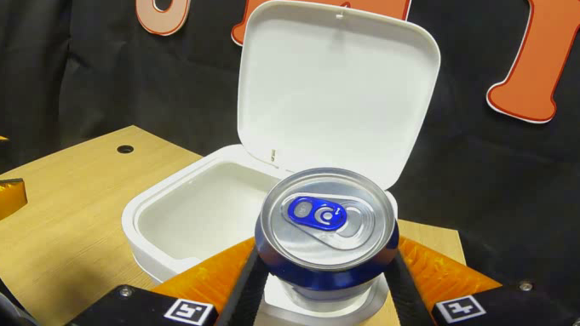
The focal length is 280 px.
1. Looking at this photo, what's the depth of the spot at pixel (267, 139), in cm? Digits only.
30.9
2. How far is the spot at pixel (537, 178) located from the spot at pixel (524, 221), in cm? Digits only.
14.0
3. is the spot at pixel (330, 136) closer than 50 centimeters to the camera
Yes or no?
Yes.
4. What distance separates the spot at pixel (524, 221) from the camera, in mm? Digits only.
450
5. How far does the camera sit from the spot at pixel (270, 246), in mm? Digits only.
109
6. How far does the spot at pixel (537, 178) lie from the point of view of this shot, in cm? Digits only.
39.2
